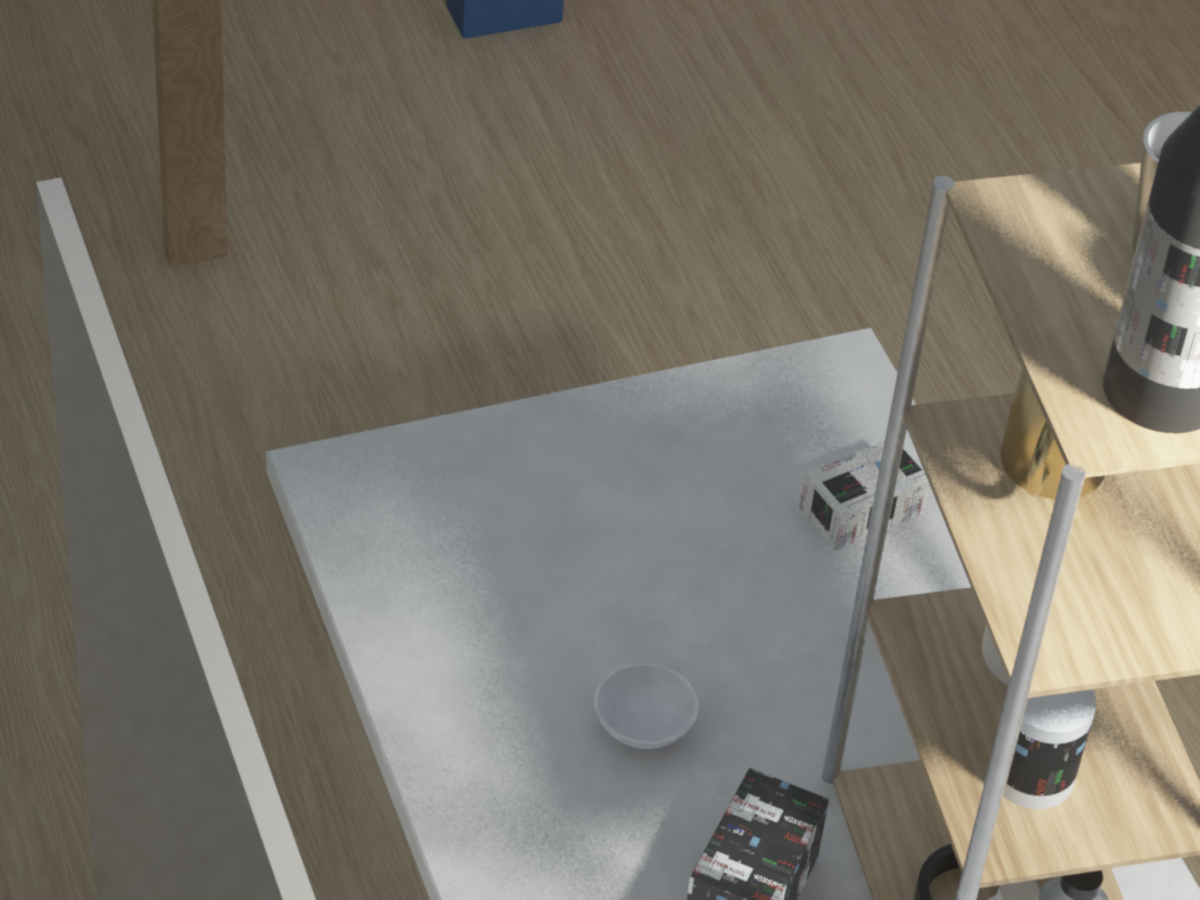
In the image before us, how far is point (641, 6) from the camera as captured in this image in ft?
13.797

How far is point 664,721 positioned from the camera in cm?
254.8

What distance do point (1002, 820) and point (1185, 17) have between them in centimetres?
227.0

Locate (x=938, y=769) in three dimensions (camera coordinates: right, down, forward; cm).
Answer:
(24.6, 23.2, 225.9)

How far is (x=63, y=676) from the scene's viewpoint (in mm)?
3332

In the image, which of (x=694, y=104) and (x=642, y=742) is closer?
(x=642, y=742)

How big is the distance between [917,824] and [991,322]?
4.660 ft

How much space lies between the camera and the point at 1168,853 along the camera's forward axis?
2220mm

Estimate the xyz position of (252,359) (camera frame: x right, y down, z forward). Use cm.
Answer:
(-41.2, -10.7, 368.6)

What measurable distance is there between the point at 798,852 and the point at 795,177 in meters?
1.739

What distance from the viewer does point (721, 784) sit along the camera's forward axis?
2.511 meters

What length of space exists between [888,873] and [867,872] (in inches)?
0.66

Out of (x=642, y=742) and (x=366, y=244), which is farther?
(x=366, y=244)

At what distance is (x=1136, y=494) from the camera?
85.51 inches

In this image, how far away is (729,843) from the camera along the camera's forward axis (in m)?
2.374

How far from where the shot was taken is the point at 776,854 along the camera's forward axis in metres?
2.370

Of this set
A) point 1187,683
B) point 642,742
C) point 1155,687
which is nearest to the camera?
point 1155,687
